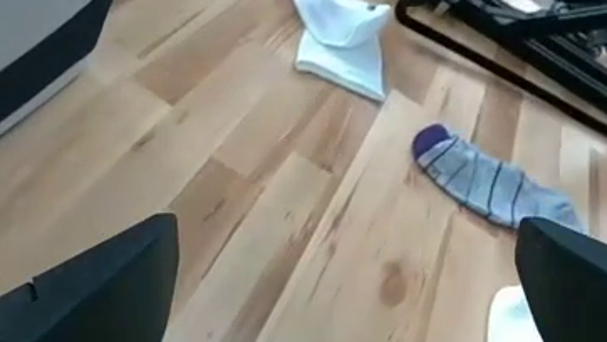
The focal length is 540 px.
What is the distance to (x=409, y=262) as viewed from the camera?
40.2 centimetres

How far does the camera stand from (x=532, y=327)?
1.339 feet

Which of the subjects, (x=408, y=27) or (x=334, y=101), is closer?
(x=334, y=101)

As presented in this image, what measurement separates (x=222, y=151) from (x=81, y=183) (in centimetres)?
10.1

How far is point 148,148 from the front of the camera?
0.37 metres

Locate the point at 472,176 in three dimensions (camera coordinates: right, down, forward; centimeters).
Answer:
(14.7, 0.5, 47.7)

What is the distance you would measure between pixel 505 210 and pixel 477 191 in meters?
0.03

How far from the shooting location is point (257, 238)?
1.180ft

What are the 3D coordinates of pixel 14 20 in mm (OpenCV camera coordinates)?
(-120, -62, 221)

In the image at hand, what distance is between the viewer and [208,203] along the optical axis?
0.36 meters

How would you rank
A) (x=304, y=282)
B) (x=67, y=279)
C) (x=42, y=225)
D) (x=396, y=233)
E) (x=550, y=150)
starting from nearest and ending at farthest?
1. (x=67, y=279)
2. (x=42, y=225)
3. (x=304, y=282)
4. (x=396, y=233)
5. (x=550, y=150)

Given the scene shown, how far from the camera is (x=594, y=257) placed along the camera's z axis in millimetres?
85

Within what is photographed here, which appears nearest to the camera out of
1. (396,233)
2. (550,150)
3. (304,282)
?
(304,282)

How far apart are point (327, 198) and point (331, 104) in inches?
4.10

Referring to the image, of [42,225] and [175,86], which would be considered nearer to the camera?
[42,225]

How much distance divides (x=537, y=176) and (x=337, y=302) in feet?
0.95

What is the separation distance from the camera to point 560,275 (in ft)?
0.29

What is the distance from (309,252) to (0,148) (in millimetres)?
204

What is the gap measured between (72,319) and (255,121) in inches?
14.23

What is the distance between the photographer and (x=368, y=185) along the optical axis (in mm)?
434

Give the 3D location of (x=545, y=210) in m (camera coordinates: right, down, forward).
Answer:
(0.215, 0.035, 0.486)

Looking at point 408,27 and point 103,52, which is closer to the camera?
point 103,52

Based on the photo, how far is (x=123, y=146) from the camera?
35.9 centimetres
